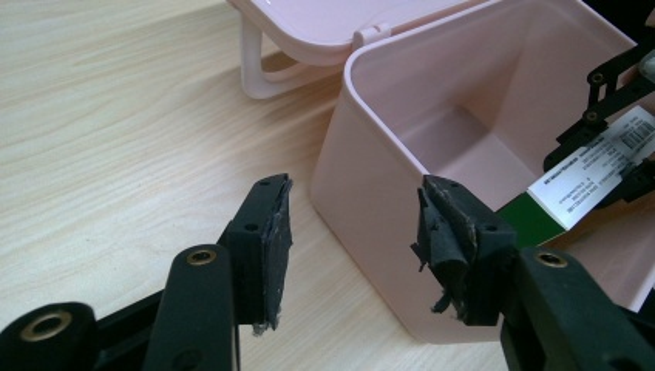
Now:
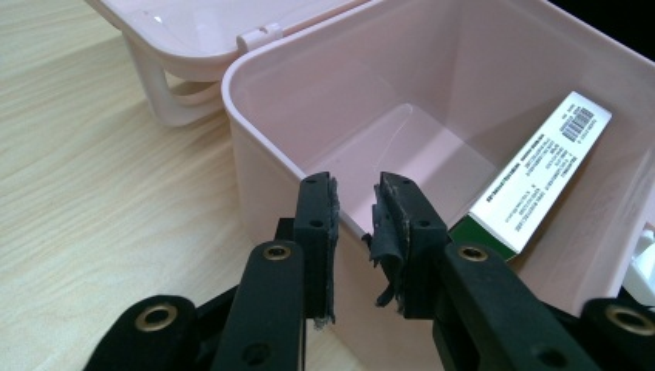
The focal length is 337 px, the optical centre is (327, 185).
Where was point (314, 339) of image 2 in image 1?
[363, 301]
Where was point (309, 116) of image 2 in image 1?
[384, 106]
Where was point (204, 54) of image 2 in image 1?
[324, 42]
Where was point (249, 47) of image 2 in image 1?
[365, 41]
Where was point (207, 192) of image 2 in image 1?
[277, 162]
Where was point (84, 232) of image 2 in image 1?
[172, 182]
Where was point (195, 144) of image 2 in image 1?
[268, 117]
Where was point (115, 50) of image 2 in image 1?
[200, 21]
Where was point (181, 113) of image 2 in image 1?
[264, 88]
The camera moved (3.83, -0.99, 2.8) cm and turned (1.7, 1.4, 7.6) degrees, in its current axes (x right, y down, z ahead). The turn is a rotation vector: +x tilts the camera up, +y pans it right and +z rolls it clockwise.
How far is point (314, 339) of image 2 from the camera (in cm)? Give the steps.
Same point in image 1: (363, 301)
Lens distortion: small
Corrected for the turn = (363, 301) rotated by (-1.7, -1.4, -7.6) degrees = (371, 307)
Shift in x = 371 - 314 = 57 px
Pixels from centre = 371 - 327 = 44 px
Depth = (focal length · move right - pixels from centre · move ahead) / shift = (337 · 3.83 - 44 · 2.8) / 57 = (1290.71 - 123.2) / 57 = 1167.51 / 57 = 20.5 cm
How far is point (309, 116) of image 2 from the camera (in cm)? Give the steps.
Same point in image 1: (384, 106)
Lens distortion: small
Corrected for the turn = (384, 106) rotated by (-1.7, -1.4, -7.6) degrees = (365, 110)
Shift in x = 365 - 309 = 56 px
Pixels from centre = 365 - 327 = 38 px
Depth = (focal length · move right - pixels from centre · move ahead) / shift = (337 · 3.83 - 38 · 2.8) / 56 = (1290.71 - 106.4) / 56 = 1184.31 / 56 = 21.1 cm
